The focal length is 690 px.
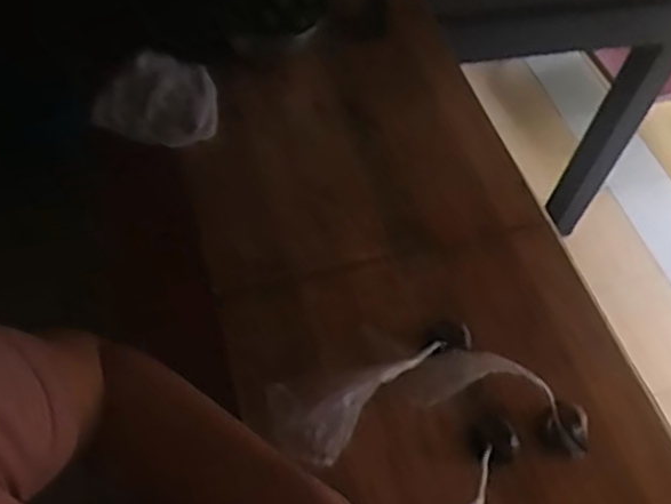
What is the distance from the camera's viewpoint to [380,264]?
756 mm

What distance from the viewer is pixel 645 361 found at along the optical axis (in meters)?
1.622

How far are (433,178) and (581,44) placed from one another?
1.781 ft

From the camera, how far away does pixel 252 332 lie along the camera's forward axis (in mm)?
689

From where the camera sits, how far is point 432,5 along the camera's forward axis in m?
1.022

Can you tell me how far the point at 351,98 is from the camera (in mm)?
860

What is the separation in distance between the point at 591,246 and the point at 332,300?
1.222 metres

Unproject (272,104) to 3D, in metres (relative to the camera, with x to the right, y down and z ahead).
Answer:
(-0.078, -0.183, 0.857)

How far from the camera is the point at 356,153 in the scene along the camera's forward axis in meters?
0.871

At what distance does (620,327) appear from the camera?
1675 millimetres

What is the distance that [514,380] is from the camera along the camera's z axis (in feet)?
2.108

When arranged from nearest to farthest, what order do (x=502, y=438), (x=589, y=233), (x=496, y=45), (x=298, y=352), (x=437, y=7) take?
(x=502, y=438), (x=298, y=352), (x=437, y=7), (x=496, y=45), (x=589, y=233)

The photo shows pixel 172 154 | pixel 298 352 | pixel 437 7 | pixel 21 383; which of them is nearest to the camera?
pixel 21 383

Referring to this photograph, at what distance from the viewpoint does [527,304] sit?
0.742 meters

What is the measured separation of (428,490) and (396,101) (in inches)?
18.39

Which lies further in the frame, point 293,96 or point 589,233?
point 589,233

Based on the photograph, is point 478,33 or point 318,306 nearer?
point 318,306

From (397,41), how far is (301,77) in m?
0.135

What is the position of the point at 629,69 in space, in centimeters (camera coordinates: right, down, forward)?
(57.3, -35.7, 134.5)

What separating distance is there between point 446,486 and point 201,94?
538mm

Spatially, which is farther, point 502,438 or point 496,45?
point 496,45

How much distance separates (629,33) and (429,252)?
745mm

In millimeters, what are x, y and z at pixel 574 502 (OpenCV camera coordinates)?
(220, 231, 633)
